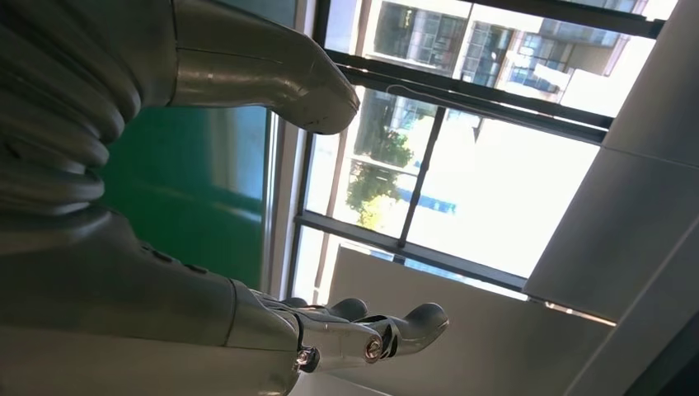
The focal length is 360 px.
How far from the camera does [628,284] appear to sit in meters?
2.094

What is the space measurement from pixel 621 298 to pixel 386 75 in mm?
1976

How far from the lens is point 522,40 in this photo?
2.035 meters

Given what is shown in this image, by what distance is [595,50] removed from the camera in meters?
1.953

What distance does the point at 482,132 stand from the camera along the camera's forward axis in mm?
2217

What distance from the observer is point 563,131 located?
6.757 feet

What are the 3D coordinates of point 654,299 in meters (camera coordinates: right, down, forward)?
(1.745, 0.552, 2.011)

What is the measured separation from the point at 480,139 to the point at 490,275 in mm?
928

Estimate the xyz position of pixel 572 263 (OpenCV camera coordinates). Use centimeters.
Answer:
(137.2, 37.4, 216.4)

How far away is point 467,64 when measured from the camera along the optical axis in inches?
84.37

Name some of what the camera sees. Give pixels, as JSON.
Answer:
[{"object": "conveyor belt", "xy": [190, 190]}]

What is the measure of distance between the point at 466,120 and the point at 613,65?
81.7 centimetres

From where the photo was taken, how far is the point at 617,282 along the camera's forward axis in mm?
2108

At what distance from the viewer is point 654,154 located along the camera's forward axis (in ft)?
6.207

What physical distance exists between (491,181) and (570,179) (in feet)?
1.481
